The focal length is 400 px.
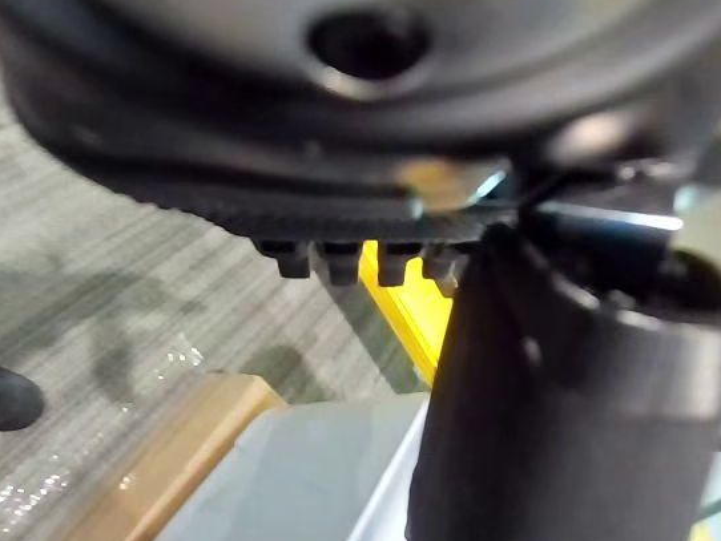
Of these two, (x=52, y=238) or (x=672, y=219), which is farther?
(x=52, y=238)

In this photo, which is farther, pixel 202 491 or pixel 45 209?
pixel 45 209

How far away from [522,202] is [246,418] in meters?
0.498

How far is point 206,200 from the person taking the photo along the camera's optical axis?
0.064 metres

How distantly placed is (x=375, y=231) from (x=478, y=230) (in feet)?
0.063

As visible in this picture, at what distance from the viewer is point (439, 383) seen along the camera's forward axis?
6.3cm

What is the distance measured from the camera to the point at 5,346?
510 millimetres

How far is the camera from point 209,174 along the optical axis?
58mm

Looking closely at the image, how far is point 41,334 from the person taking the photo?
0.536m

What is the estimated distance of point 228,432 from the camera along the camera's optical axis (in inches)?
18.54

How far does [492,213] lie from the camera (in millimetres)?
65

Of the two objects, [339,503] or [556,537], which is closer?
[556,537]

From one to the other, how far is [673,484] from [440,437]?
1.12 inches

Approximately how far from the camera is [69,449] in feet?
1.771

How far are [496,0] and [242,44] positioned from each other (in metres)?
0.026

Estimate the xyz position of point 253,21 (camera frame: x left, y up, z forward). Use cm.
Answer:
(1.1, 2.5, 4.3)

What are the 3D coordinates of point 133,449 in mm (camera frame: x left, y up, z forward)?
(304, -242, 529)

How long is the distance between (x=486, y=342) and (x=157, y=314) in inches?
26.50

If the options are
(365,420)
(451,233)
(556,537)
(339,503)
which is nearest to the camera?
(556,537)

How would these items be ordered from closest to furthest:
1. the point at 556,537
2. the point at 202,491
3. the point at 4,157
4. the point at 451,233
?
1. the point at 556,537
2. the point at 451,233
3. the point at 202,491
4. the point at 4,157

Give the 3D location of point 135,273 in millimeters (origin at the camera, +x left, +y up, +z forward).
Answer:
(340, -6, 619)

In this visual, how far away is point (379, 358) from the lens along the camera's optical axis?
95.9 centimetres

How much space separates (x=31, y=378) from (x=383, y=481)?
0.519m
